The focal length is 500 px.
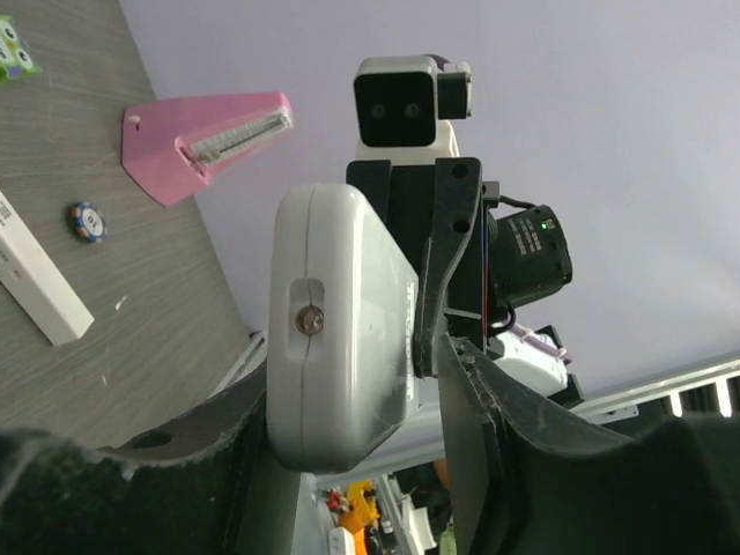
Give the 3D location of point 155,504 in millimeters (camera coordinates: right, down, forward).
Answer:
(-19, 20, 44)

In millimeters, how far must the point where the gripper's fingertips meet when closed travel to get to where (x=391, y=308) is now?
37

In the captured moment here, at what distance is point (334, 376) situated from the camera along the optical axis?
82mm

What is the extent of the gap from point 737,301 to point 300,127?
784 millimetres

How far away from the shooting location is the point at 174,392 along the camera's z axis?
1.843 ft

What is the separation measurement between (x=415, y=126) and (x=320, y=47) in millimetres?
569

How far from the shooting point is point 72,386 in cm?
41.8

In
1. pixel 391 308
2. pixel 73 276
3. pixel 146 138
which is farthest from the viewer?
pixel 146 138

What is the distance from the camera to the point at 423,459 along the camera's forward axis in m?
0.888

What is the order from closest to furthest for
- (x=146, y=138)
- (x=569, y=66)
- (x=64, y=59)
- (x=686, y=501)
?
(x=686, y=501) → (x=64, y=59) → (x=146, y=138) → (x=569, y=66)

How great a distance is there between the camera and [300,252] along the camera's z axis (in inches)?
3.39

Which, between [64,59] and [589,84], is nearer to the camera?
[64,59]

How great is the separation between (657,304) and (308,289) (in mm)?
892

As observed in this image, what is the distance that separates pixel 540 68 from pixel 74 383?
0.730 meters

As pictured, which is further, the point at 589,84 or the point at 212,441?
the point at 589,84

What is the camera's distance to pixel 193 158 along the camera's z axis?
62.8 centimetres

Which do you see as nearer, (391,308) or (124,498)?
(124,498)

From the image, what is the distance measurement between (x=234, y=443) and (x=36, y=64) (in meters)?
0.540

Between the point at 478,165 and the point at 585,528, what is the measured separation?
0.201 m

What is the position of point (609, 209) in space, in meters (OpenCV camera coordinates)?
(0.391, -0.110, 0.794)

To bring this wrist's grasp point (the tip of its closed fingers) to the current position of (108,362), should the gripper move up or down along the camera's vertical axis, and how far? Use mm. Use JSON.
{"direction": "down", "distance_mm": 60}

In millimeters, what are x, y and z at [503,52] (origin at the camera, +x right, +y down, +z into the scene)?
(204, -343, 750)

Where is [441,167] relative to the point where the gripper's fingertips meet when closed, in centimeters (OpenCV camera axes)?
(3.1, -7.1, 8.8)

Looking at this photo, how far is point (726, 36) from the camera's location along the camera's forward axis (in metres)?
0.729

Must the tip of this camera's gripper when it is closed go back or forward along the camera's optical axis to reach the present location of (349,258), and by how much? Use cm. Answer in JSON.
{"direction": "back", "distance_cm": 6.3}

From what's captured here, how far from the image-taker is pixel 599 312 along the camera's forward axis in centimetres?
83.0

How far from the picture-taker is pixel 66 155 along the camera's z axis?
1.648ft
